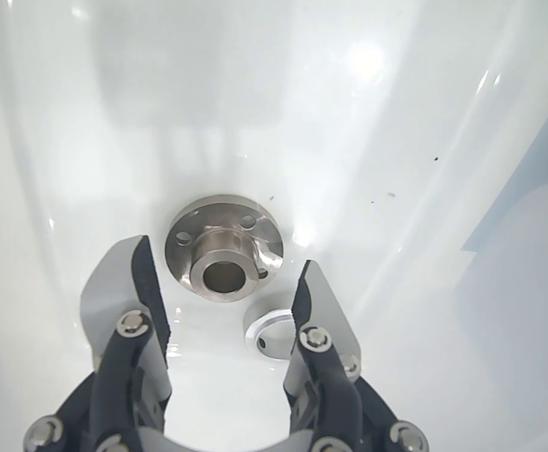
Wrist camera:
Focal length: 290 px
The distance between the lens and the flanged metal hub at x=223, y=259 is 119 millimeters.
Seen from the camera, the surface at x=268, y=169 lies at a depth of 128 millimeters.
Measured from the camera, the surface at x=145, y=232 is 133 millimeters away.
